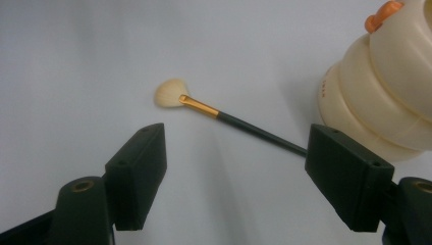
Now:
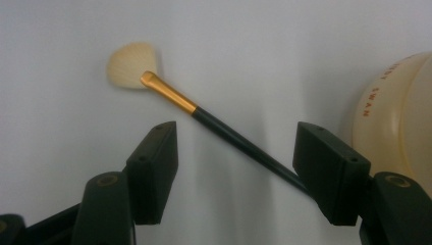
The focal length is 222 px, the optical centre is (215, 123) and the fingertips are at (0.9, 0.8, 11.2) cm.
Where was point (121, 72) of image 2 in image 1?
[166, 97]
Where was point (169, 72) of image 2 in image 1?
[197, 93]
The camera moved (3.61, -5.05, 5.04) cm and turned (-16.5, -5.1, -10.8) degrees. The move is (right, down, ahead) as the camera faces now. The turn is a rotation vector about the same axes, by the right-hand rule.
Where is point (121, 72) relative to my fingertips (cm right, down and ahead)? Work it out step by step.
Match in image 1: (166, 97)
Lens distortion: small
Corrected for the turn = (166, 97) rotated by (16.5, 5.1, 10.8) degrees = (196, 21)
Shift in x = 196 − 121 = 75 px
Pixels from centre = 196 − 215 = -19 px
Depth = (focal length × move right − pixels from centre × move ahead) / shift = (222 × 3.61 − (-19) × 5.04) / 75 = (801.42 − (-95.76)) / 75 = 897.18 / 75 = 12.0 cm
Right of the camera = (x − centre x) × depth / focal length = (121 − 215) × 12.0 / 222 = -5.1 cm
Down from the camera = (y − centre y) × depth / focal length = (72 − 123) × 12.0 / 222 = -2.8 cm
Offset = (right, down, depth) − fingertips = (-5.1, -2.8, 12.0) − (0.9, 0.8, 11.2) = (-6.0, -3.6, 0.8) cm
Would closing now pinch that exact spot? no
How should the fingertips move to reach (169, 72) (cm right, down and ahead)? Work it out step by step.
Match in image 1: (197, 93)
Lens distortion: small
Corrected for the turn = (197, 93) rotated by (16.5, 5.1, 10.8) degrees = (229, 22)
Shift in x = 229 − 169 = 60 px
Pixels from centre = 229 − 215 = 14 px
Depth = (focal length × move right − pixels from centre × move ahead) / shift = (222 × 3.61 − 14 × 5.04) / 60 = (801.42 − 70.56) / 60 = 730.86 / 60 = 12.2 cm
Right of the camera = (x − centre x) × depth / focal length = (169 − 215) × 12.2 / 222 = -2.5 cm
Down from the camera = (y − centre y) × depth / focal length = (72 − 123) × 12.2 / 222 = -2.8 cm
Offset = (right, down, depth) − fingertips = (-2.5, -2.8, 12.2) − (0.9, 0.8, 11.2) = (-3.4, -3.6, 1.0) cm
Would closing now pinch that exact spot? no
